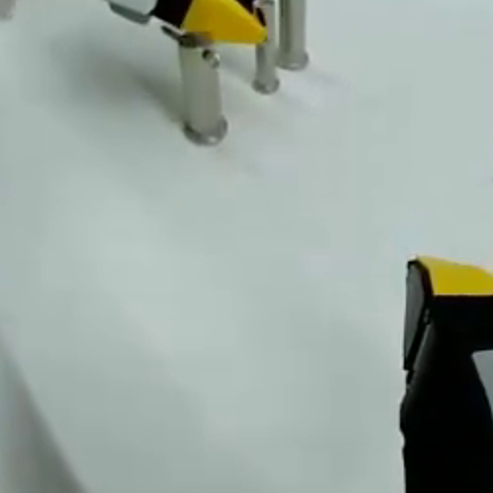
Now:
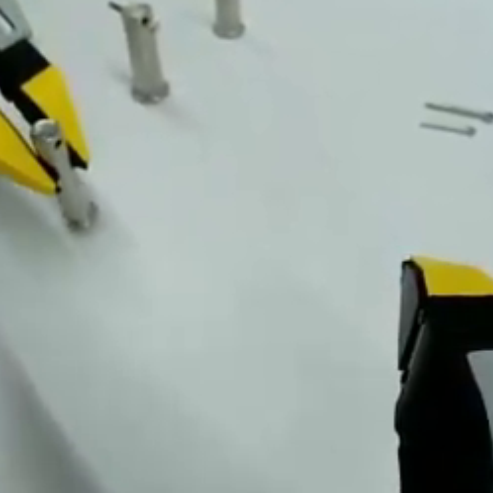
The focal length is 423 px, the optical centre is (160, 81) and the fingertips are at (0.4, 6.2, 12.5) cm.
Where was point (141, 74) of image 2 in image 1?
[197, 110]
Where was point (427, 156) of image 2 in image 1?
out of view
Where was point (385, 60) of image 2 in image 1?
[457, 101]
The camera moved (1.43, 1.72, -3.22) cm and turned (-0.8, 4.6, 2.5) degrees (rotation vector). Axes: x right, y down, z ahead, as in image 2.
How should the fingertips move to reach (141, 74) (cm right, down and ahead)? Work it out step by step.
In image 1: (197, 110)
Lens distortion: small
Without the rotation = (197, 110) rotated by (0.8, -4.6, -2.5) degrees = (164, 103)
Disparity in y = 103 - 74 = 29 px
Pixels from centre = 103 - 81 = 22 px
Depth = (focal length * move down - pixels from centre * move ahead) / disparity = (423 * 1.72 - 22 * (-3.22)) / 29 = (727.56 - (-70.84)) / 29 = 798.4 / 29 = 27.5 cm
Right of the camera = (x - centre x) * depth / focal length = (141 - 160) * 27.5 / 423 = -1.2 cm
Down from the camera = (y - centre y) * depth / focal length = (74 - 81) * 27.5 / 423 = -0.5 cm
From the fingertips = (right, down, depth) - fingertips = (-1.2, -0.5, 27.5) - (0.4, 6.2, 12.5) = (-1.6, -6.7, 15.0) cm
Between the fingers? no
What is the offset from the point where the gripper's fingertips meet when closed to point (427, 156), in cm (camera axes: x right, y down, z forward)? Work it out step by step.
In image 1: out of view, so can't triangulate
Depth by eye: about 20.7 cm
Right of the camera: about 15.5 cm
Down from the camera: about 4.3 cm
From the fingertips = (right, down, depth) - fingertips = (15.5, 4.3, 20.7) - (0.4, 6.2, 12.5) = (15.1, -1.9, 8.2) cm
Between the fingers? no
